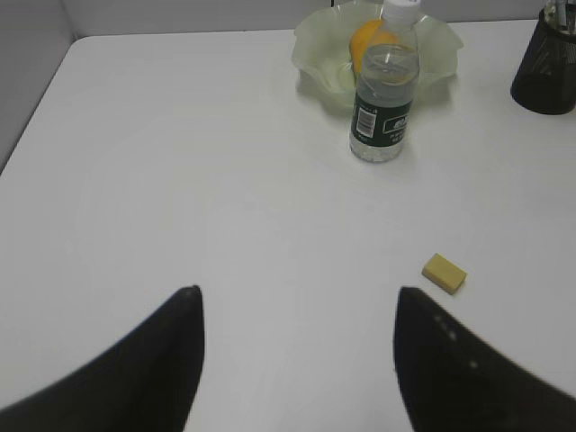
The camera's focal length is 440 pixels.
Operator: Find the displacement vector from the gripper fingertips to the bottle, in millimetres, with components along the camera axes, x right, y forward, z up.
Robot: [90, 295, 147]
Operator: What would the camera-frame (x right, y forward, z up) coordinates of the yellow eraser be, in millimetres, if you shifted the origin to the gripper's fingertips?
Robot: [127, 263, -24]
